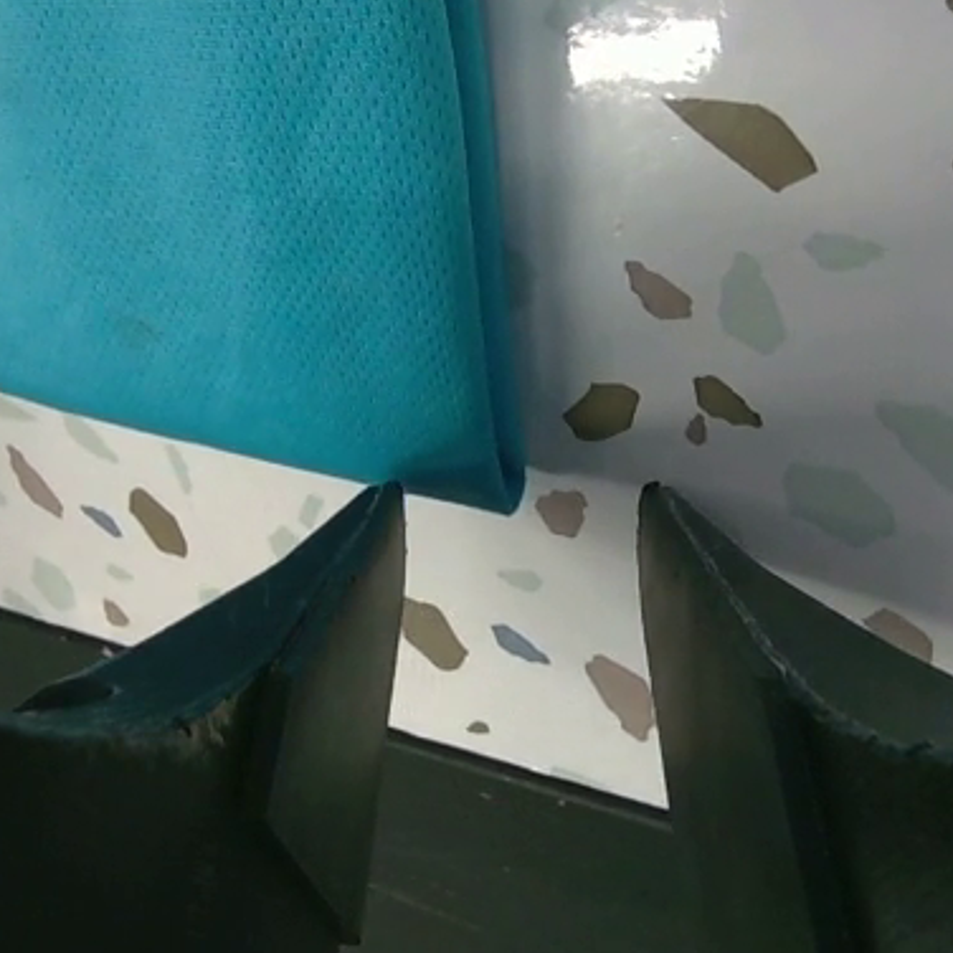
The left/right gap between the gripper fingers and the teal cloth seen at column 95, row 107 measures 6 centimeters to the left.
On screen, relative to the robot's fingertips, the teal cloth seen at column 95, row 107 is higher.
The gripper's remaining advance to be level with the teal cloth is 3 centimeters.
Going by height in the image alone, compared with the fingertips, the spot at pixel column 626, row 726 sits lower.
